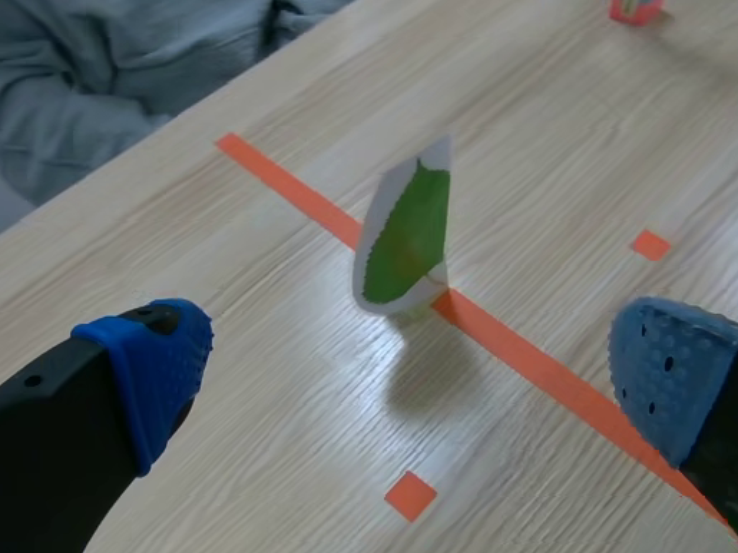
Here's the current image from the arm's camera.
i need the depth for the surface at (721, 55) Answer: 446 mm
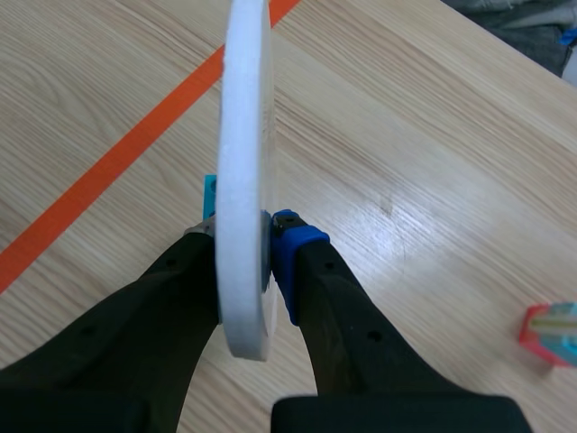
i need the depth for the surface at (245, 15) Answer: 76 mm
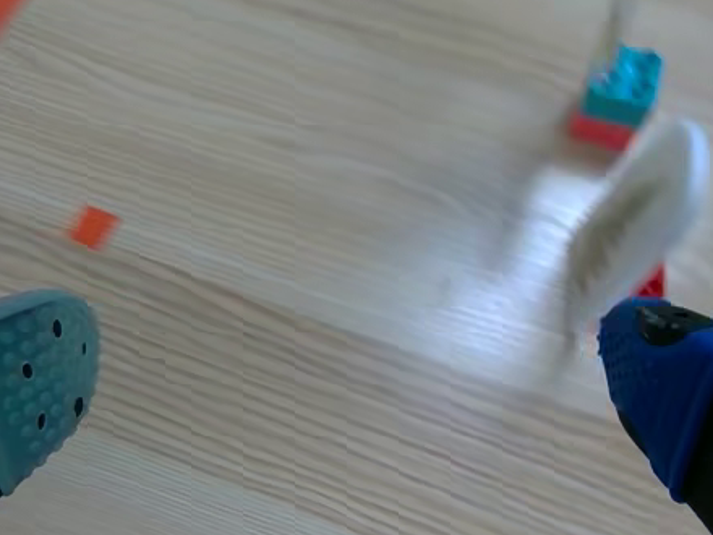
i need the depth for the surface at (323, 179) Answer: 333 mm
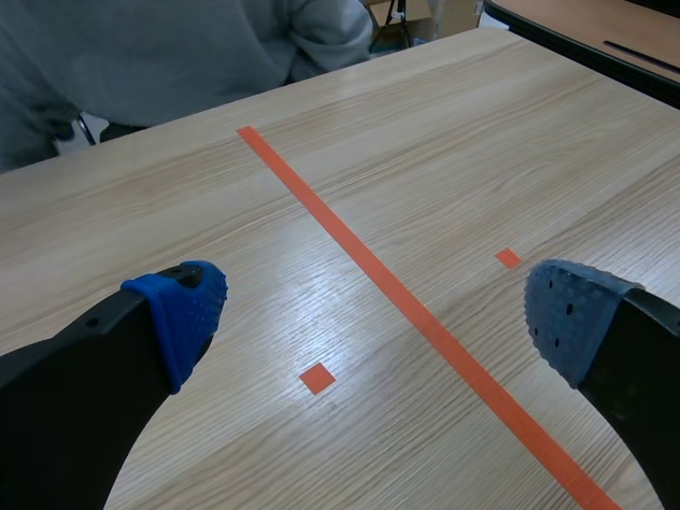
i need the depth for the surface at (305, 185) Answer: 465 mm
